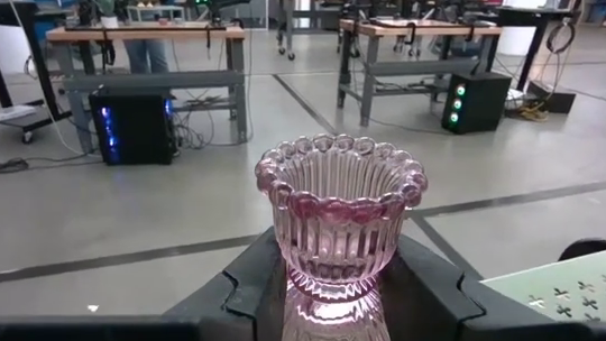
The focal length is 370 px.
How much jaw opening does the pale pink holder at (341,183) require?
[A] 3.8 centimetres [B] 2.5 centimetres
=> [A] 3.8 centimetres
